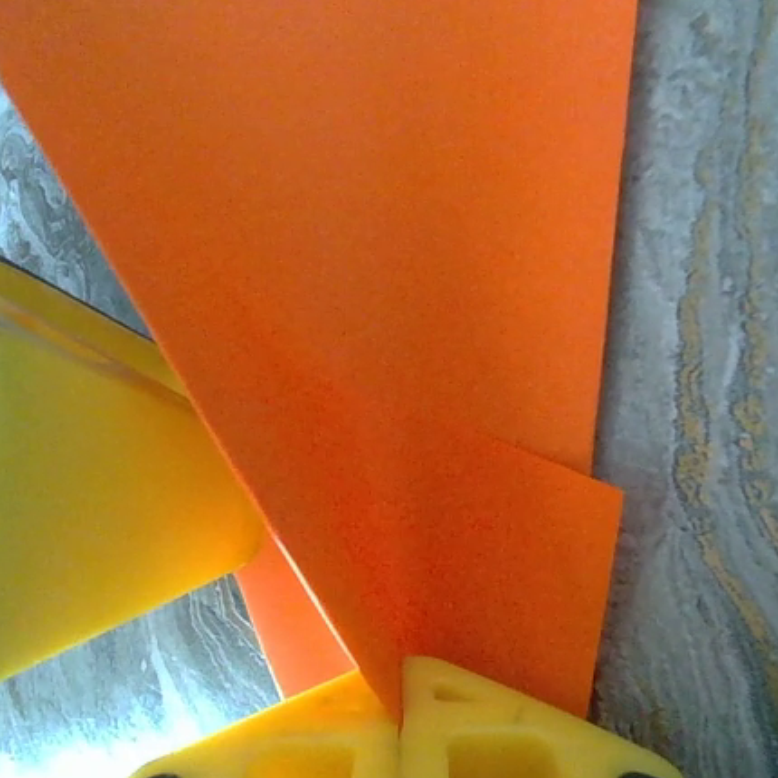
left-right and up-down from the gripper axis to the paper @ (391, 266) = left 0.1 centimeters, then up 5.3 centimeters
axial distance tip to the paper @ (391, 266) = 1.6 centimeters
